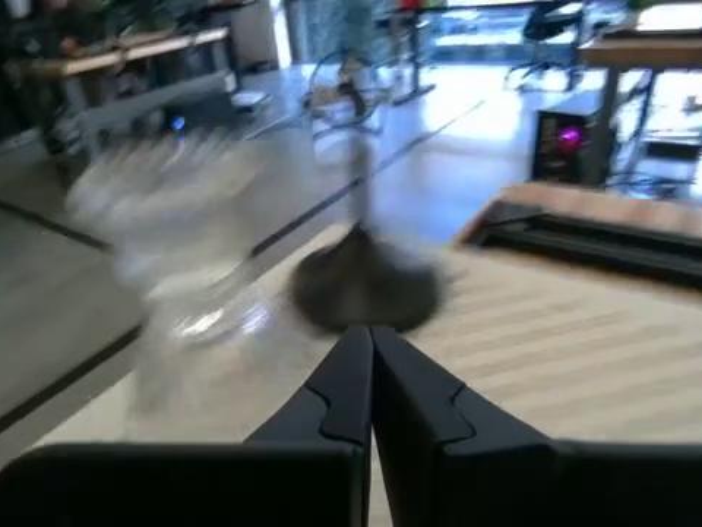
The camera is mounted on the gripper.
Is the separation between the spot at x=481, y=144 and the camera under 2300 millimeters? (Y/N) N
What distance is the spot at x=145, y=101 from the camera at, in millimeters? About 3322 millimeters from the camera.
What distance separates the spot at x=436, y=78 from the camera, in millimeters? Depth: 4730 millimeters.
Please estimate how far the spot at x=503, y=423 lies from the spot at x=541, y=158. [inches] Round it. About 94 inches, straight-line.
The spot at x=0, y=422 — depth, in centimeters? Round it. Approximately 148 centimeters.
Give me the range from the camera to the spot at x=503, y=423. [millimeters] It's roughly 64 millimeters from the lens.
